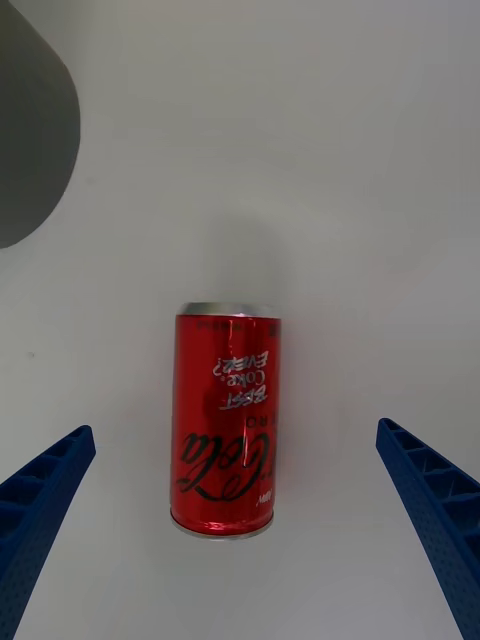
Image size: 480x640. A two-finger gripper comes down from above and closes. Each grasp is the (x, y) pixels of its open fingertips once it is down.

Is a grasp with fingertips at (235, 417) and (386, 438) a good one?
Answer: No

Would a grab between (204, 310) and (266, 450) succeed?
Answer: No

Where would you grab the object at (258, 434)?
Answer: [[156, 410], [323, 409]]

